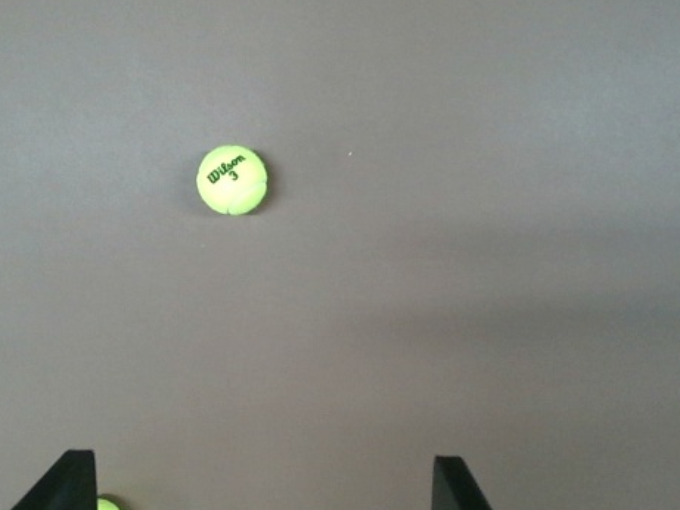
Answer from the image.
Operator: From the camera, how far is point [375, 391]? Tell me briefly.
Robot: Roughly 25.0 inches from the viewpoint.
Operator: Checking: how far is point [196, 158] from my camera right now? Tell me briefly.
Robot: Maybe 23.5 inches.
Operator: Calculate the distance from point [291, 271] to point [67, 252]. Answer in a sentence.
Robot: It comes to 9.6 inches.
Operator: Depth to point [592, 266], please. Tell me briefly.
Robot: About 24.8 inches from the camera.
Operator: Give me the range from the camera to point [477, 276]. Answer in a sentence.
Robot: Its depth is about 24.6 inches.
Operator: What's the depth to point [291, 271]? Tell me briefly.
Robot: Approximately 24.2 inches.
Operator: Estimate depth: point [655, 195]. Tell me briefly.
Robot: Maybe 24.6 inches.
